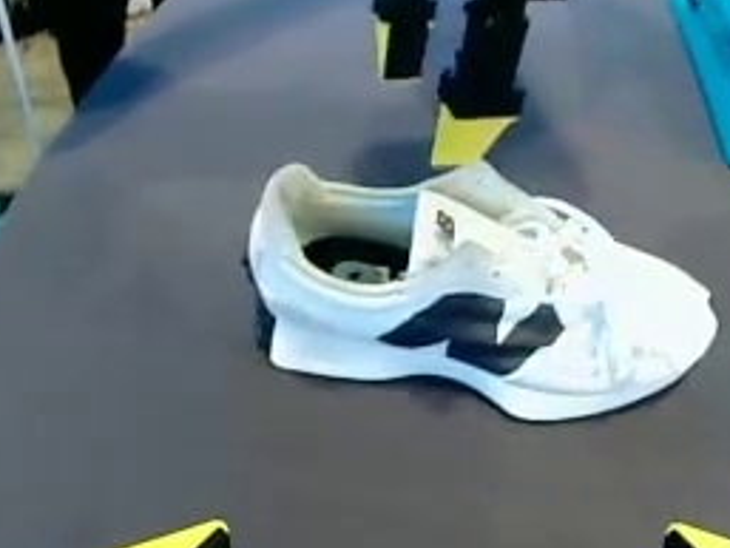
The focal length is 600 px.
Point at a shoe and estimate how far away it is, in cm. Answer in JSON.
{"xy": [484, 296], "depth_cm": 30.8}
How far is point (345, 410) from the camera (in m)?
0.357
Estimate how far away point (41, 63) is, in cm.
172.2
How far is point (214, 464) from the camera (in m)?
0.329
